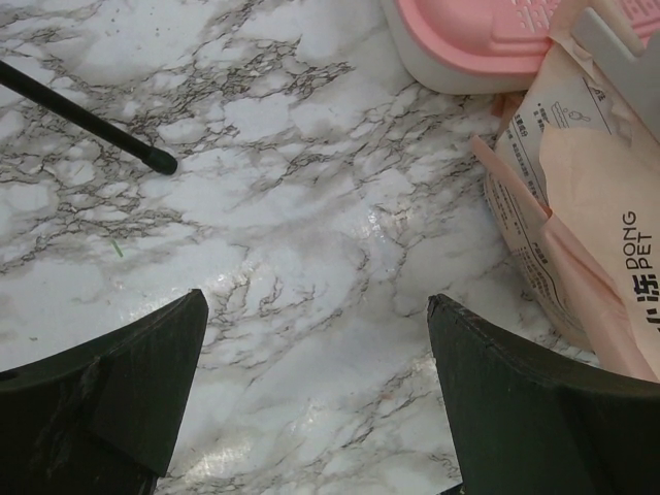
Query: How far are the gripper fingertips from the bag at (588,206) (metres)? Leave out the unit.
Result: 0.170
